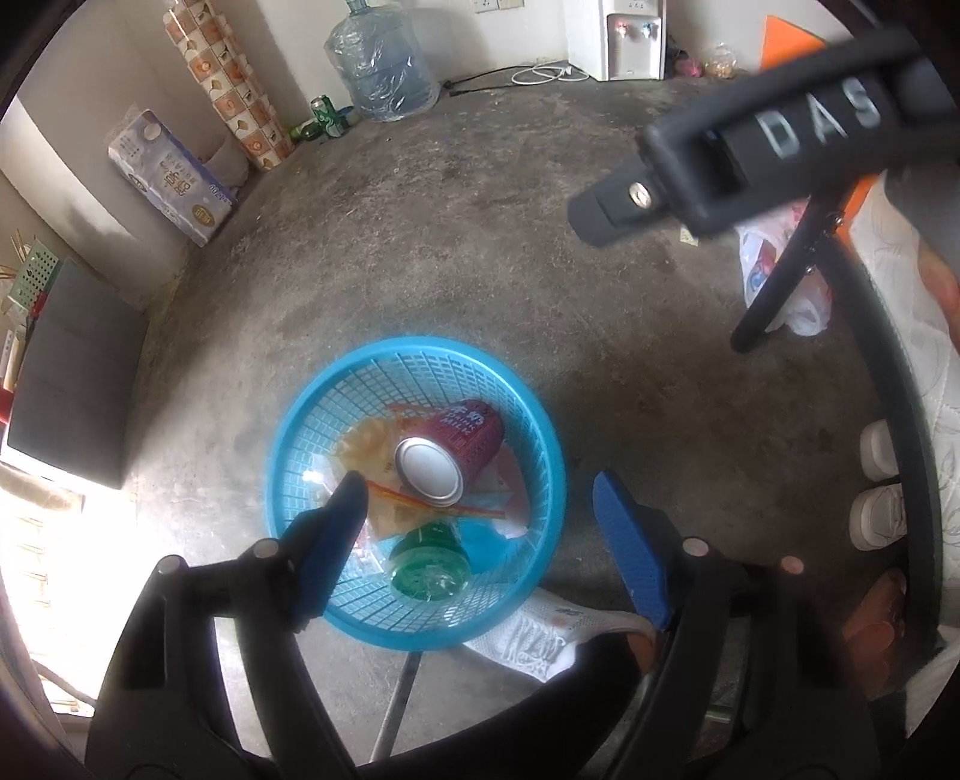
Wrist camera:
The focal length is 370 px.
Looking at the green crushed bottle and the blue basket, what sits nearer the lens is the green crushed bottle.
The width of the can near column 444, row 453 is 5.7 centimeters.
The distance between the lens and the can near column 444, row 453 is 25.7 centimeters.
